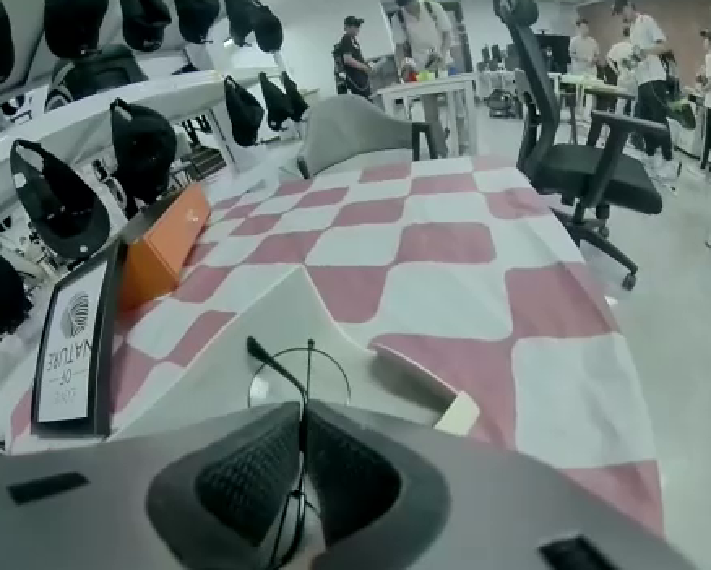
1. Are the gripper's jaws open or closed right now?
Closed, pinching something thin
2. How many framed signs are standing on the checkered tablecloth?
There is one framed sign on the tablecloth.
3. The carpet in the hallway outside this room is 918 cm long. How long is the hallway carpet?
918 cm
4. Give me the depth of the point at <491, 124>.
about 122.9 inches
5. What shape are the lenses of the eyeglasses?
The lenses of the eyeglasses are round.
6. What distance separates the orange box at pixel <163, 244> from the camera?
about 9.4 inches
